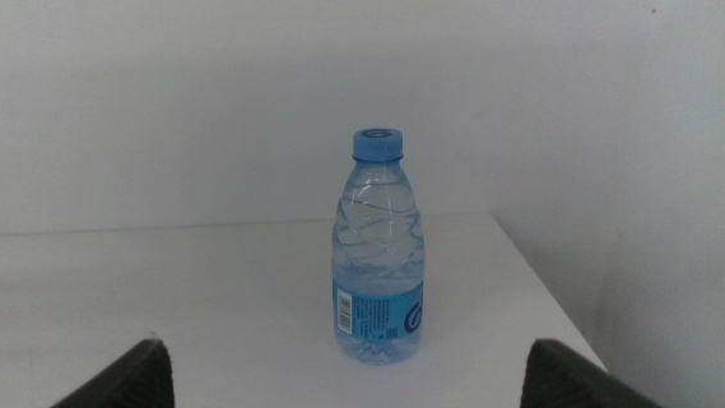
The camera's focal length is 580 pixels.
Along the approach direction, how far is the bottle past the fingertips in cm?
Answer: 26.1 cm
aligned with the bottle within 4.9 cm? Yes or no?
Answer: no
